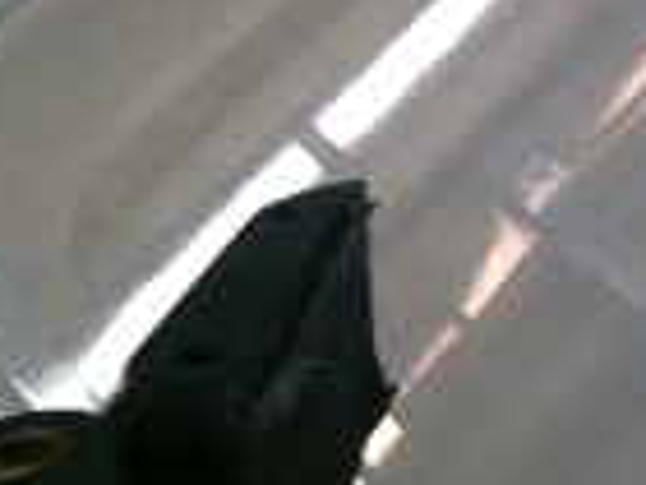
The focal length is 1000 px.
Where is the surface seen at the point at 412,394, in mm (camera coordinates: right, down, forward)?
(24, 39, 260)

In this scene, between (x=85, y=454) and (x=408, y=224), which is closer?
(x=85, y=454)

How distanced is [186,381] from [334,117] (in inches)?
8.38

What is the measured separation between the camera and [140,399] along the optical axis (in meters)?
0.079

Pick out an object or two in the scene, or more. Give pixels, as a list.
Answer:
- clear wall [634,2]

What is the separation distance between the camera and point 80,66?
0.305m

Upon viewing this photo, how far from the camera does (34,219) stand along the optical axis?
29.5 centimetres

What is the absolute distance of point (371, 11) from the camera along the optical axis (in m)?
0.291

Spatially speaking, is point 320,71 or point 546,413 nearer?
point 546,413

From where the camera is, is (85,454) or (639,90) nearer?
(85,454)

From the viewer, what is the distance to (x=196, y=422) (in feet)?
0.251

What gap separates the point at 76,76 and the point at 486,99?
11.6cm

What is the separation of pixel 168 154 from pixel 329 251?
20.1 centimetres

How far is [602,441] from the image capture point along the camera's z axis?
24.5 centimetres

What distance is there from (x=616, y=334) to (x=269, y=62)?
0.124 metres

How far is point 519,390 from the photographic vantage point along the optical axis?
0.831ft

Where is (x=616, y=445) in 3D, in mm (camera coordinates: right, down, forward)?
(73, 52, 244)

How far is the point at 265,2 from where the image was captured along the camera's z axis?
298 mm
